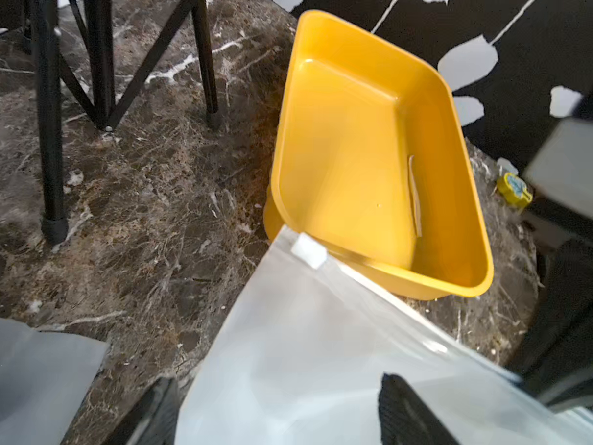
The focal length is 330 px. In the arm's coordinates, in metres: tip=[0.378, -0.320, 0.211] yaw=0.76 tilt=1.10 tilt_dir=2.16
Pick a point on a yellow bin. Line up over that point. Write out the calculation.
Yellow bin: pixel (371, 185)
Spot straight below the gripper: (191, 422)
Error right in the picture ~ 0.202 m
Error up in the picture ~ 0.253 m
Picture right, in the arm's axes = (cos(yaw), sin(yaw)) = (cos(0.76), sin(0.76)) = (0.725, 0.689)
Picture up, in the arm's axes = (-sin(yaw), cos(yaw)) = (-0.689, 0.725)
Move = error right * picture right + error up * picture up = 0.202 * (0.725, 0.689) + 0.253 * (-0.689, 0.725) = (-0.028, 0.323) m
Goal = tip + move = (0.378, -0.320) + (-0.028, 0.323) = (0.350, 0.003) m
Length of the move = sqrt((-0.028)**2 + 0.323**2) = 0.324 m
Lined up before the move (within 0.02 m)? 0.324 >= 0.02, so no
